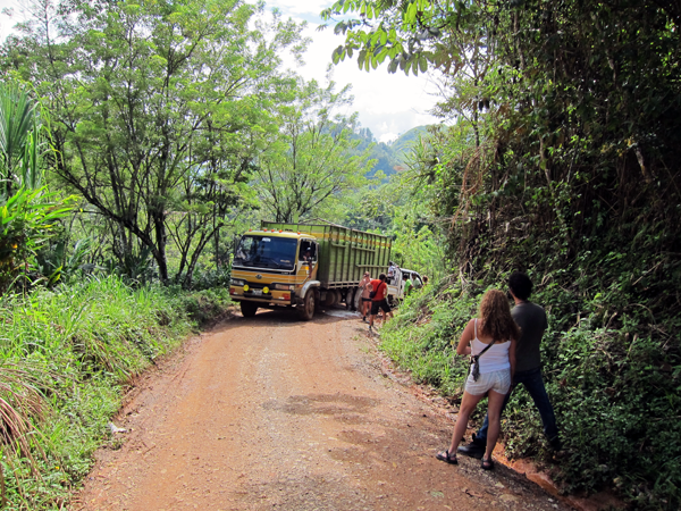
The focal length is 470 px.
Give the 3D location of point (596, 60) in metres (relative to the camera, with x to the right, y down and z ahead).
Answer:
(2.84, -2.16, 5.23)

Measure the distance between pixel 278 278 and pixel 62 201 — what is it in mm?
6883

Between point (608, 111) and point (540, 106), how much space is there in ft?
2.42

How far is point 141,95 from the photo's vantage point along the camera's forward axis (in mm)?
12102

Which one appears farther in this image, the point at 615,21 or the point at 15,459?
the point at 615,21

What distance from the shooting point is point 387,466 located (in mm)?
4281

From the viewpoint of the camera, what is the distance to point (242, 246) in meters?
13.9

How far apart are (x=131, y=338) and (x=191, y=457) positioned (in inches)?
149

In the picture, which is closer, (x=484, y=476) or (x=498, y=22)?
(x=484, y=476)

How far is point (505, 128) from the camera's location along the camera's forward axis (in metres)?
6.45

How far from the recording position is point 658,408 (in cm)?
409

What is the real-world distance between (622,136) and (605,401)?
10.4 feet

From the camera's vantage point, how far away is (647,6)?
467 cm

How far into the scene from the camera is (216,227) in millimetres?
16078

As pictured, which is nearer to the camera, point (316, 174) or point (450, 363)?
point (450, 363)

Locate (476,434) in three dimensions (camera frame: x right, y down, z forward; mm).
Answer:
(1369, 1804, 4750)

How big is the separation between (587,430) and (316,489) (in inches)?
99.5

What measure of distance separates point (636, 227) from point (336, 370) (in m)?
4.88

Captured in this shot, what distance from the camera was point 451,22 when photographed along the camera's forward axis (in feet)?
17.2

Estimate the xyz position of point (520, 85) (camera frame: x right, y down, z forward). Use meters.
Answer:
(2.29, -2.16, 6.00)

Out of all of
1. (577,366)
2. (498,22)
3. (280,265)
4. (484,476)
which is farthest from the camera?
(280,265)

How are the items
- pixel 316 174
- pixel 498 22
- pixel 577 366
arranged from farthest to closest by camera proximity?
pixel 316 174 → pixel 498 22 → pixel 577 366

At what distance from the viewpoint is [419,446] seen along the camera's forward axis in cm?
482
